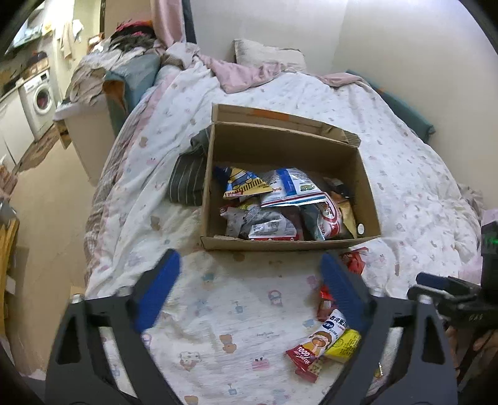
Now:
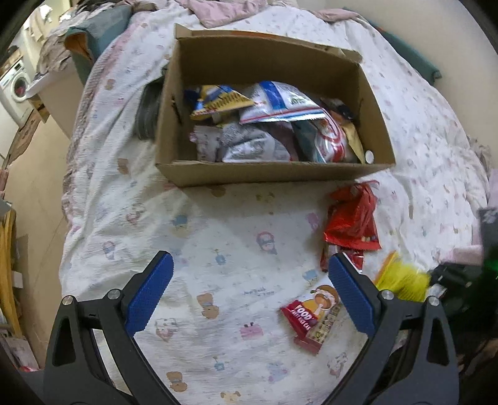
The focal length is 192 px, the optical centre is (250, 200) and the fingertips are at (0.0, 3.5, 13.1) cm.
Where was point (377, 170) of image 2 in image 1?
[367, 240]
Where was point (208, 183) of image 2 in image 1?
[231, 250]
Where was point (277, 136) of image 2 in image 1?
[288, 216]
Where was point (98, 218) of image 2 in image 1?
[130, 264]
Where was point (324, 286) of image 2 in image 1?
[319, 332]
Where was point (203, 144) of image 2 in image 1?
[232, 221]
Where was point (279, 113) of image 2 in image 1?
[291, 199]
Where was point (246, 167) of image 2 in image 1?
[264, 243]
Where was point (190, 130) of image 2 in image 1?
[219, 205]
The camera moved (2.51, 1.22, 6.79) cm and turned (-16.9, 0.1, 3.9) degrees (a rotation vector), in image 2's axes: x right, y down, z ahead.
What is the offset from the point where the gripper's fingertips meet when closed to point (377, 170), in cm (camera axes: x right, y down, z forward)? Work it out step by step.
Same point in image 1: (367, 240)
Lens distortion: too large to triangulate
Depth by eye ≈ 21.8 cm
Right of the camera ≈ 17.4 cm
Down from the camera ≈ -4.1 cm
From the fingertips = (right, down, depth) - fingertips = (17.4, -4.1, 21.8) - (0.0, 3.5, 13.1) = (17.4, -7.6, 8.7) cm
Is that point where the fingertips would close? no
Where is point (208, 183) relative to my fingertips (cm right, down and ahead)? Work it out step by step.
Same point in image 1: (231, 250)
Lens distortion: small
With the camera's turn undone = (231, 250) rotated by (16.9, -0.1, -3.9) degrees = (233, 193)
Shift in x = 233 - 208 = 25 px
Pixels from centre = 233 - 250 = -17 px
Depth = (focal length × move right - pixels from centre × move ahead) / shift = (192 × 2.51 - (-17) × 6.79) / 25 = (481.92 - (-115.43)) / 25 = 597.35 / 25 = 23.9 cm
Right of the camera = (x - centre x) × depth / focal length = (208 - 250) × 23.9 / 192 = -5.2 cm
Down from the camera = (y - centre y) × depth / focal length = (183 - 200) × 23.9 / 192 = -2.1 cm
From the fingertips = (right, down, depth) - fingertips = (-5.2, -2.1, 23.9) - (0.0, 3.5, 13.1) = (-5.2, -5.6, 10.8) cm
Is that point where the fingertips would close? no
